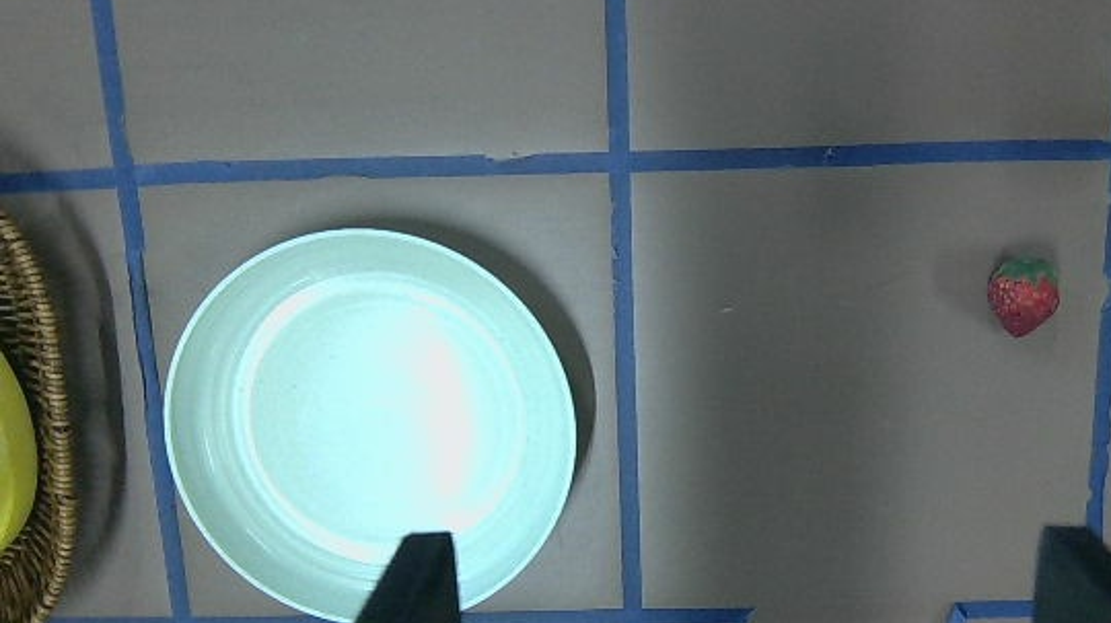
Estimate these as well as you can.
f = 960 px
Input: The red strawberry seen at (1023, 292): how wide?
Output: About 0.030m, judging by the image.
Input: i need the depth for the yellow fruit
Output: About 0.452m from the camera.
